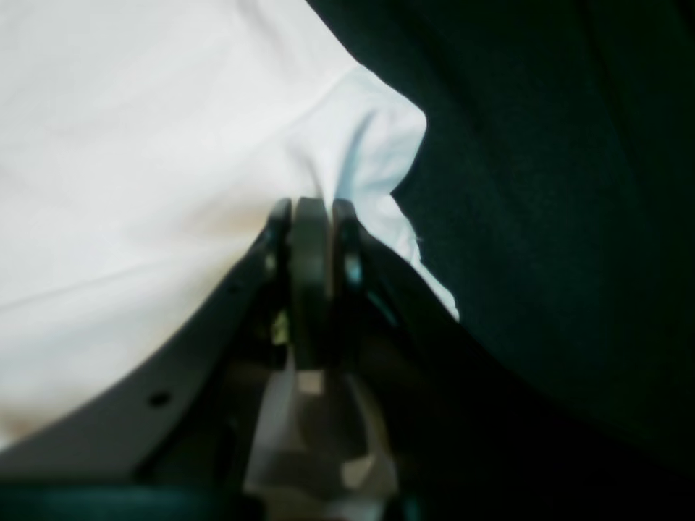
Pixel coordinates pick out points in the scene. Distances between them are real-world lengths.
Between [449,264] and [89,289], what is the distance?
0.12m

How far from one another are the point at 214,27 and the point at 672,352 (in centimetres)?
21.0

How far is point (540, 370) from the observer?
0.15 metres

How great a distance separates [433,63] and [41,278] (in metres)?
0.16

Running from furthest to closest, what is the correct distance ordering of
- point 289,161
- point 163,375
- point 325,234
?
point 289,161, point 325,234, point 163,375

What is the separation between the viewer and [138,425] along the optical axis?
1.99 inches

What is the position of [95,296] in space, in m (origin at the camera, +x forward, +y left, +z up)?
(0.126, 0.083, -0.012)

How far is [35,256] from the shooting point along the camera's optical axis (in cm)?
13.6

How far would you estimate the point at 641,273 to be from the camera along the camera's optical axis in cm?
15.5

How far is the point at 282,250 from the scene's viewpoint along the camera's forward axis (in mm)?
95

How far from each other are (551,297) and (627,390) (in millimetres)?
44

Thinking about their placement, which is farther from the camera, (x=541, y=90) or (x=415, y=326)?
(x=541, y=90)

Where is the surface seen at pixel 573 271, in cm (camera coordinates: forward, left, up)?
(15.3, -8.4, -0.4)

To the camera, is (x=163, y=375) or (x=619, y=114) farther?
(x=619, y=114)

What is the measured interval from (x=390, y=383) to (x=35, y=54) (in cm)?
17.3

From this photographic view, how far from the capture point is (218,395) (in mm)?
60

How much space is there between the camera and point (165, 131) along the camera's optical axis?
0.14 meters

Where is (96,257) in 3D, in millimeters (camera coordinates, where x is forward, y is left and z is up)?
(132, 87, 1)

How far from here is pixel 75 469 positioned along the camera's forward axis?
0.04 meters

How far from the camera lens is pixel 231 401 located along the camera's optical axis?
6.7cm

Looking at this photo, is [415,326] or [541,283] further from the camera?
[541,283]

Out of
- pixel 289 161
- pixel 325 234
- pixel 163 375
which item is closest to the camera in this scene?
pixel 163 375
